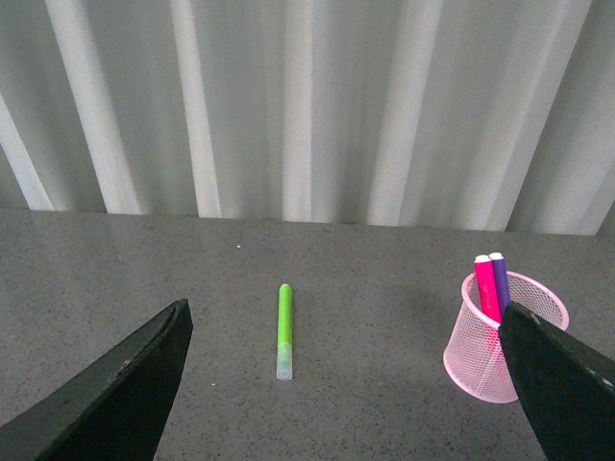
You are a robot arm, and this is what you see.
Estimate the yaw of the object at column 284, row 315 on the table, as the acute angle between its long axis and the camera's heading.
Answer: 4 deg
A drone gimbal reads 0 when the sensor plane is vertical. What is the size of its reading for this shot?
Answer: 31 deg
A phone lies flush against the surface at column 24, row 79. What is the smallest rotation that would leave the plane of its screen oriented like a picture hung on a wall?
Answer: 3 deg
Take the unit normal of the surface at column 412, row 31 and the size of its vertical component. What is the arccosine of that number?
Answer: 88 deg
